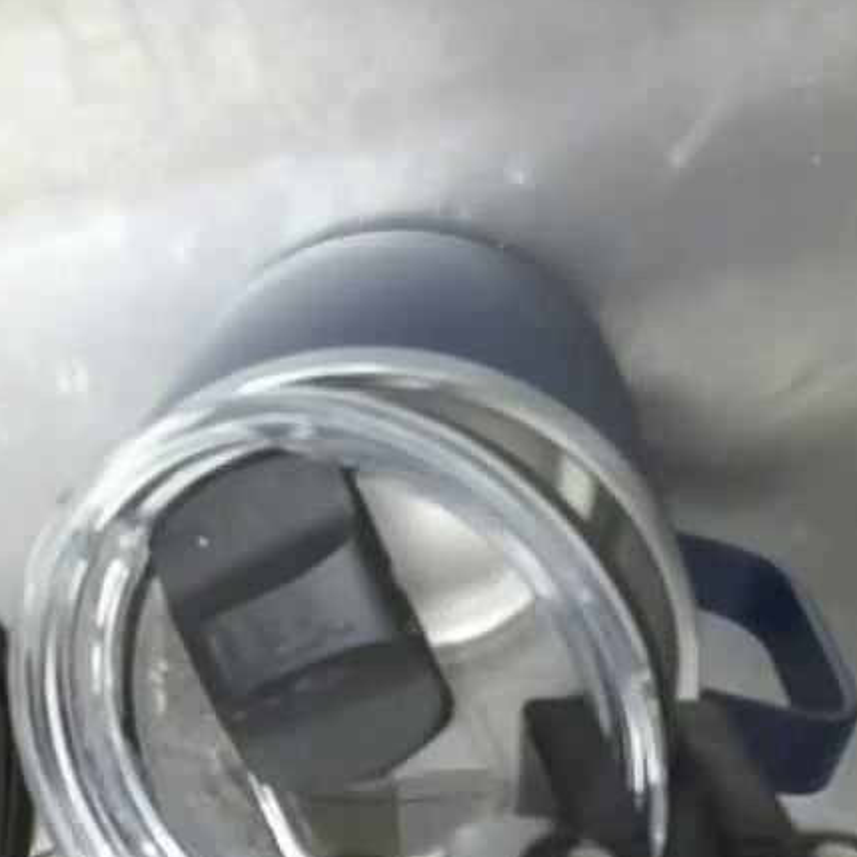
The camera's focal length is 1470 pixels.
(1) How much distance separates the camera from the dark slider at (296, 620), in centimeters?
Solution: Approximately 19.3 cm
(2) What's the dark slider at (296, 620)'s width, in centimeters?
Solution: Approximately 3.0 cm
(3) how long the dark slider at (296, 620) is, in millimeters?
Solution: Approximately 46 mm
